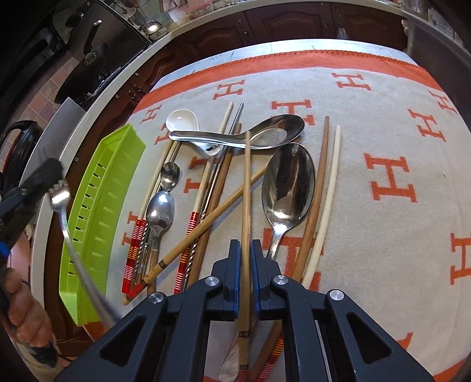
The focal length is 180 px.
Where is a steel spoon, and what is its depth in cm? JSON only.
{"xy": [288, 183], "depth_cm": 12.5}
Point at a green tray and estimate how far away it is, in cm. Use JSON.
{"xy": [102, 191], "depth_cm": 18.0}
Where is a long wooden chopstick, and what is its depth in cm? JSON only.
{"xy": [220, 210], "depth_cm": 14.7}
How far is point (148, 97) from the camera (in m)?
0.352
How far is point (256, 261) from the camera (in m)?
0.097
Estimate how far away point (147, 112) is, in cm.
30.9
